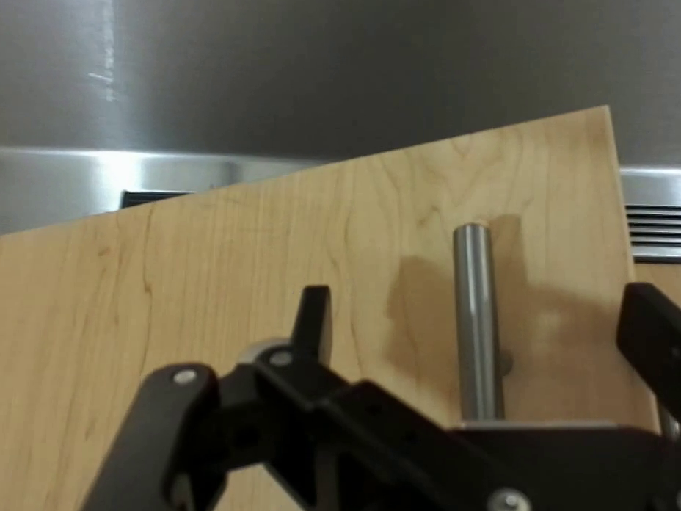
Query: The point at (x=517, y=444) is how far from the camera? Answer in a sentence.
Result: The distance from the camera to the point at (x=517, y=444) comes out to 90 millimeters.
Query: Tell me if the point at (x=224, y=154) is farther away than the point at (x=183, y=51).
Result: Yes
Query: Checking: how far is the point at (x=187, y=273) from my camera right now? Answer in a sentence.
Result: From the look of it, the point at (x=187, y=273) is 222 millimeters from the camera.
